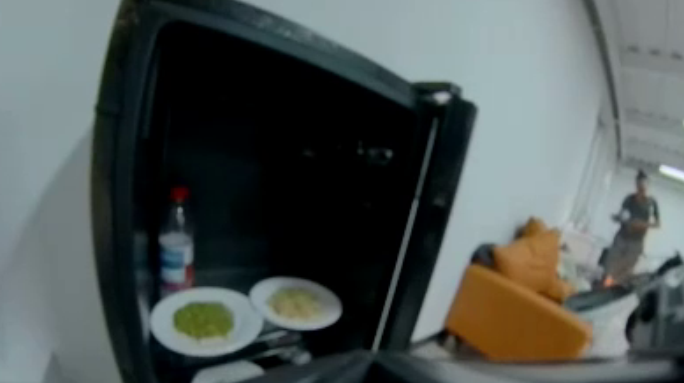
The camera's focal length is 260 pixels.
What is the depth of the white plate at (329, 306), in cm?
42.9
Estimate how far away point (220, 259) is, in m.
0.52
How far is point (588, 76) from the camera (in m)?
1.86
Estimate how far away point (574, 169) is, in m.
2.23
